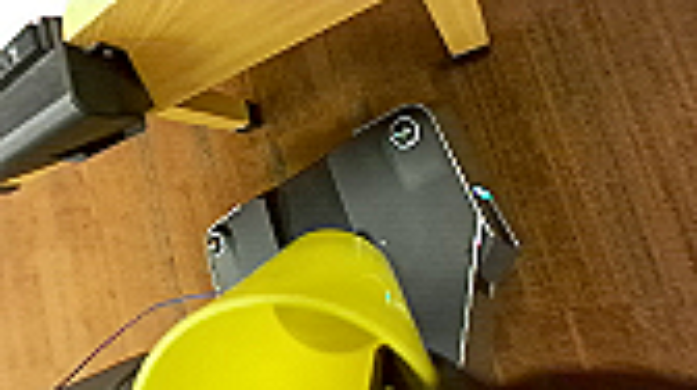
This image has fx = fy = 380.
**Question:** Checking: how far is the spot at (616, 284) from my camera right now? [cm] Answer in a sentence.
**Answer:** Seen from the camera, the spot at (616, 284) lies at a depth of 77.0 centimetres.

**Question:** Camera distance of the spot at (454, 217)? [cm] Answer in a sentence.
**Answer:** From the viewpoint of this photo, the spot at (454, 217) is 60.9 centimetres away.

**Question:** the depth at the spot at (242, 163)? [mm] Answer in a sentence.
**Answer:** The range from the camera to the spot at (242, 163) is 1228 millimetres.

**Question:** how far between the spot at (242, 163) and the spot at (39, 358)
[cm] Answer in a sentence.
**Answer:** The spot at (242, 163) and the spot at (39, 358) are 176.2 centimetres apart.

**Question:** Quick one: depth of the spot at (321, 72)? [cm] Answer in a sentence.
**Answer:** Relative to the camera, the spot at (321, 72) sits at a depth of 107.2 centimetres.

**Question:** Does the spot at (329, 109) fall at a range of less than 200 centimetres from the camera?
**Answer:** Yes.

